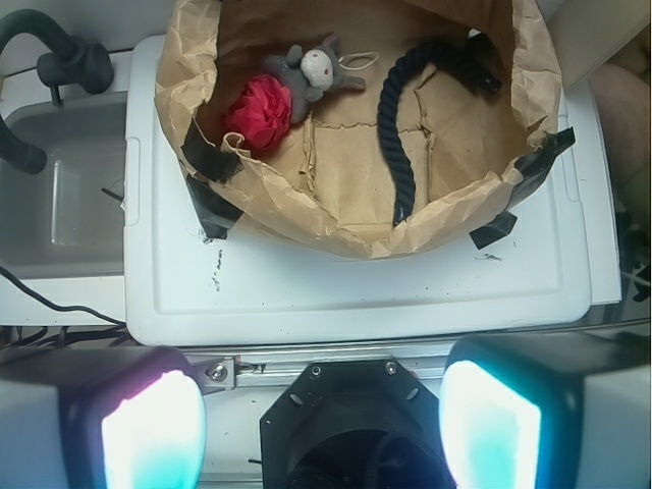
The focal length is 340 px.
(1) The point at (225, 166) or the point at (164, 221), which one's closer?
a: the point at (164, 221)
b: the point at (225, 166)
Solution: b
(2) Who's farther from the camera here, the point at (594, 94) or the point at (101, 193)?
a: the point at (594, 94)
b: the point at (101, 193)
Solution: b
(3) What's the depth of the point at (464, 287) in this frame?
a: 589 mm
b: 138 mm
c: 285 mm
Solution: c
